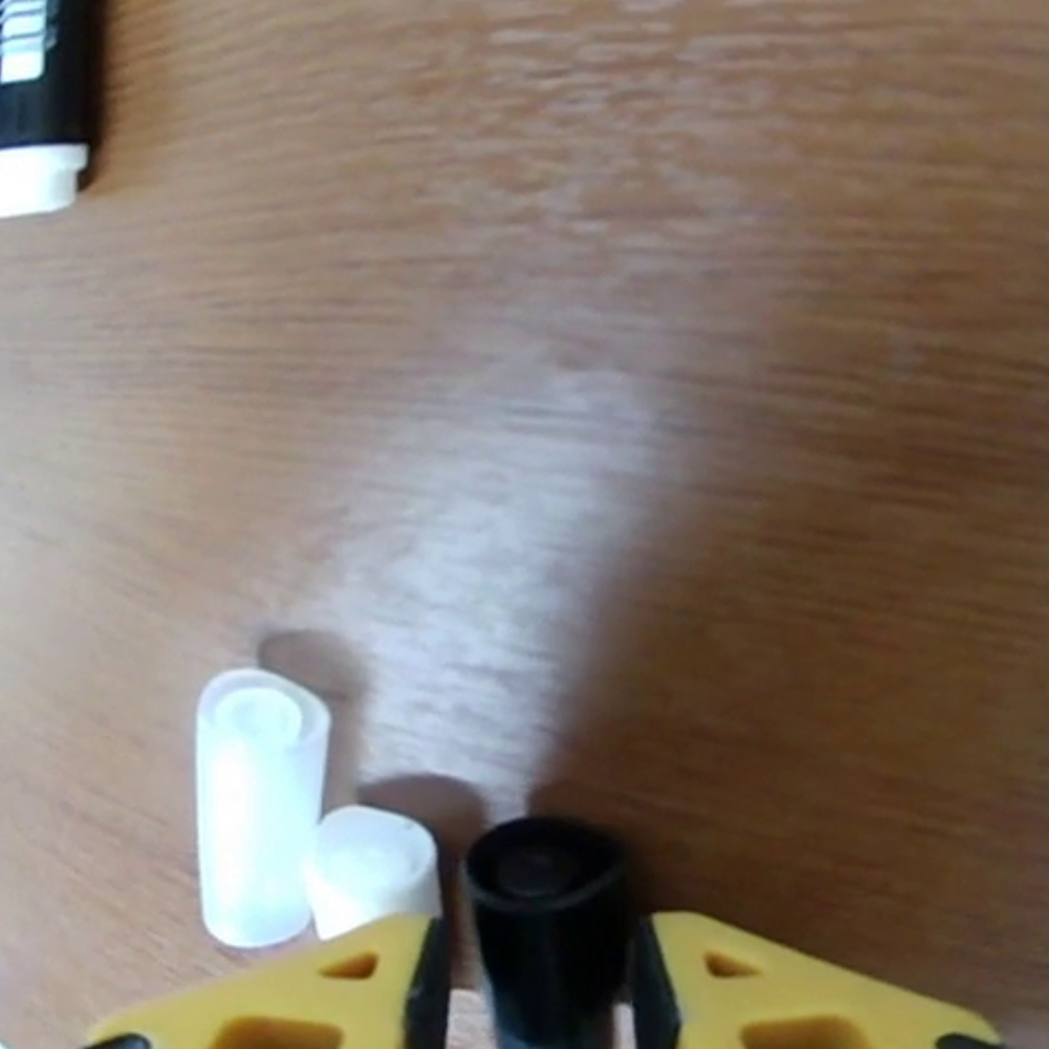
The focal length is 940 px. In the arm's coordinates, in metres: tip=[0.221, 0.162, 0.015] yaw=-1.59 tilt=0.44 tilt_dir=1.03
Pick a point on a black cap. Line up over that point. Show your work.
Black cap: at (545, 882)
Going straight down, the gripper lands at: (584, 934)
Gap right in the image ~ -0.003 m
Gap up in the image ~ 0.008 m
Image right, in the arm's axes = (cos(yaw), sin(yaw)) = (cos(-1.59), sin(-1.59)) = (-0.019, -1.000)
Image up, in the arm's axes = (-sin(yaw), cos(yaw)) = (1.000, -0.019)
Move = gap right * image right + gap up * image up = -0.003 * (-0.019, -1.000) + 0.008 * (1.000, -0.019) = (0.008, 0.003) m
Goal = tip + move = (0.221, 0.162) + (0.008, 0.003) = (0.229, 0.165) m
Distance to move = sqrt(0.008**2 + 0.003**2) = 0.009 m
Lined up to begin with (within 0.02 m)? 0.009 < 0.02, so yes
